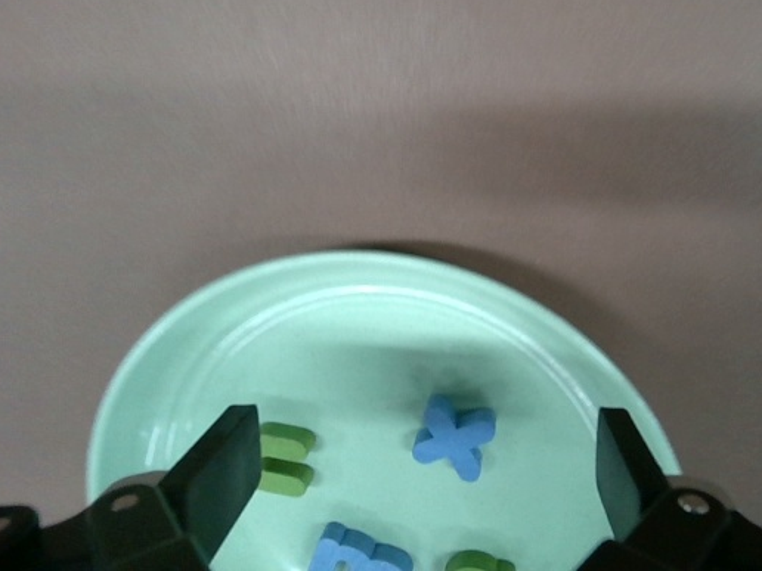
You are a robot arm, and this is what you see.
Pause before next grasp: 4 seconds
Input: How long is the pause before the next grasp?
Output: 4 seconds
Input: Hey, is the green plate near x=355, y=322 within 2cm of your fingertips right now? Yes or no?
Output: No
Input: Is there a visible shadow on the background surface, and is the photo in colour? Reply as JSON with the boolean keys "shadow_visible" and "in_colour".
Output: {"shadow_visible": true, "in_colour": true}
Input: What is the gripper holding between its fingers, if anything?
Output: Nothing that can be seen
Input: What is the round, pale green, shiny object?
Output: A plate
